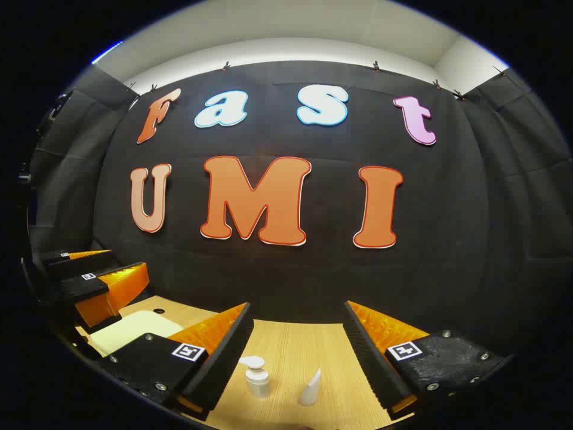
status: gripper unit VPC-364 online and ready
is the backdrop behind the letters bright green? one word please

no

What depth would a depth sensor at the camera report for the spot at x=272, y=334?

About 549 millimetres.

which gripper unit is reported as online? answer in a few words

unit VPC-364

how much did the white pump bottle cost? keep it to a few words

can't tell from the photo

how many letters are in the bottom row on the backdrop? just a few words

three letters

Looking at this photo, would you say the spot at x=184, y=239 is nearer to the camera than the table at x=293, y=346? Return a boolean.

False

